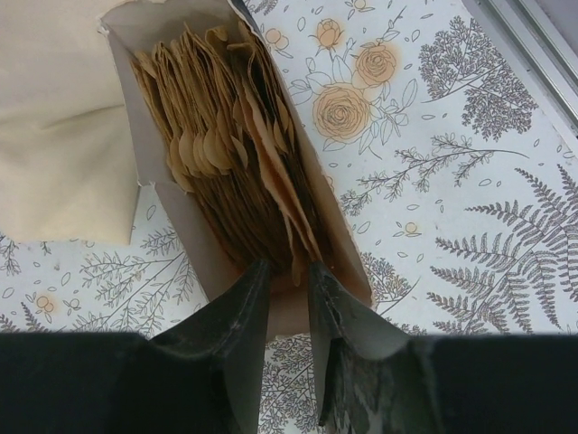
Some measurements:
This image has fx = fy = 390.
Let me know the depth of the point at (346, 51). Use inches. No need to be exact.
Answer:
11 in, roughly.
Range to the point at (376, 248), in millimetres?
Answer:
The depth is 268 mm.
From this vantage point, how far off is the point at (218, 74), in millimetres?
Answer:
Maybe 157 mm.
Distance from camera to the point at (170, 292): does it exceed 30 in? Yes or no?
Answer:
no
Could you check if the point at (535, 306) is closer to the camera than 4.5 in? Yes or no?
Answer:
no
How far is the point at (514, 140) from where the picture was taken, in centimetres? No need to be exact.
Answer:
26 cm from the camera.
